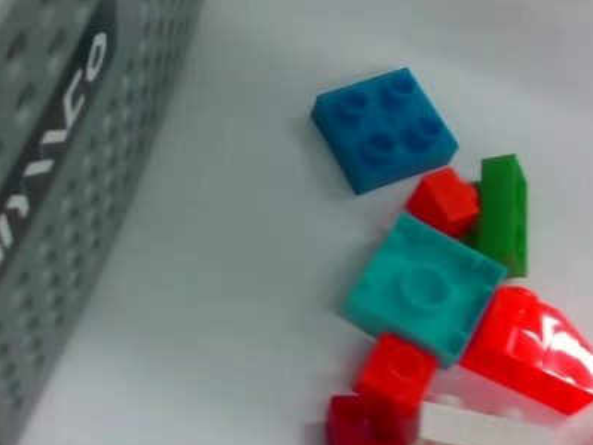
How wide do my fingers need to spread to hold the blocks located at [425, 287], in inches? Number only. 1.2
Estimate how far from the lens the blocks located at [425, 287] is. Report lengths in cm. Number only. 23.8
